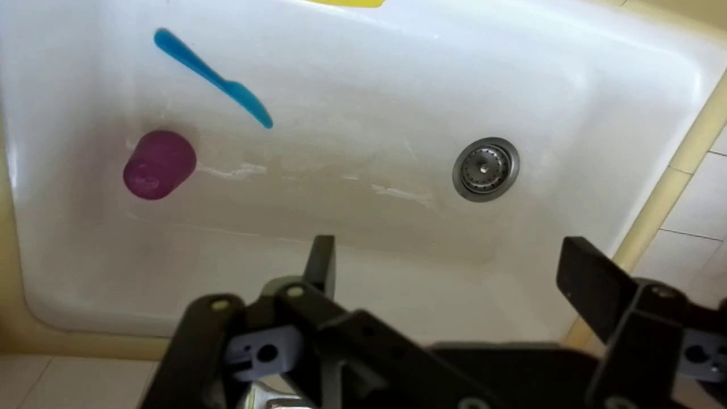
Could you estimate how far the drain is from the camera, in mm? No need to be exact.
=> Close to 673 mm.
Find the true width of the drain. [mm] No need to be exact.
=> Something like 112 mm.
